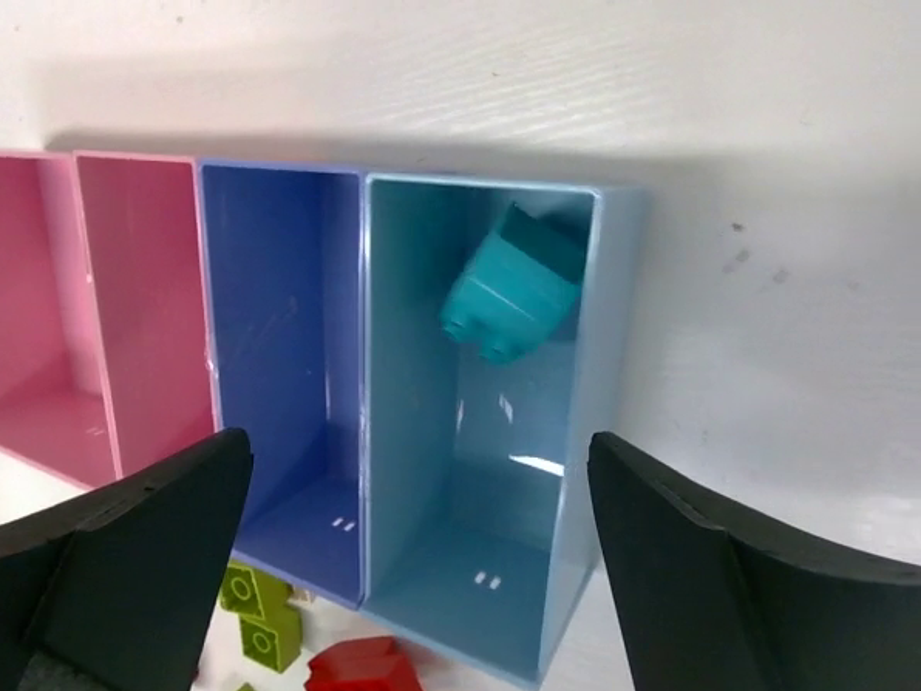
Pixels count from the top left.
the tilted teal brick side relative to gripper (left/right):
right
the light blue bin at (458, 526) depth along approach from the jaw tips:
4.7 cm
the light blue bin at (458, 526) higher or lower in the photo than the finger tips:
lower
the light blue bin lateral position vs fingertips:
right by 1.4 cm
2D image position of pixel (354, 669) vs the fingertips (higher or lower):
lower
